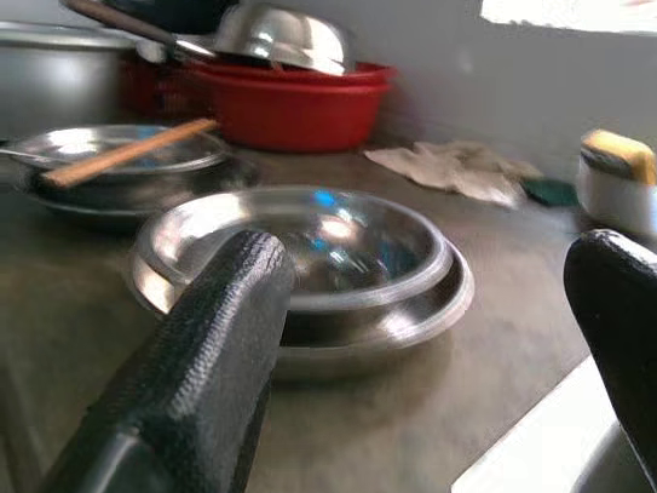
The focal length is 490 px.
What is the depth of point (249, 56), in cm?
62.3
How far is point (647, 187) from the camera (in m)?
0.441
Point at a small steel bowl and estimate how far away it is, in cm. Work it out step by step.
Position in the image: (286, 36)
Opposite edges: (221, 24), (350, 49)
Apparent size = √((350 − 221)² + (49 − 24)²) = 131 px
Physical size ≈ 18.0 cm
Depth = focal length × physical size ÷ apparent size = 490 × 18.0 ÷ 131 = 67.3 cm
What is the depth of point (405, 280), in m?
0.238
